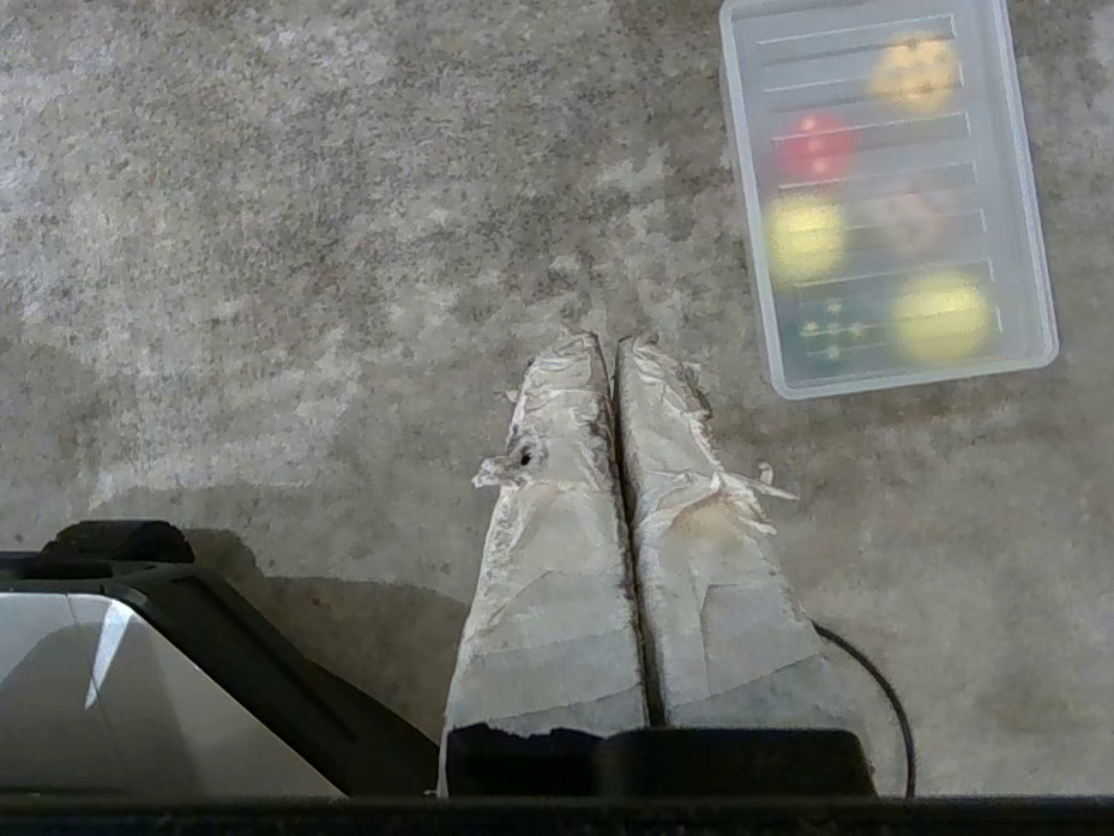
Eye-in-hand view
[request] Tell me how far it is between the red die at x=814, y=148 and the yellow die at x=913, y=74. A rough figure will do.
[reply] Around 83 mm
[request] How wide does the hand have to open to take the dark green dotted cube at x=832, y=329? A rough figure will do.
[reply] Around 46 mm
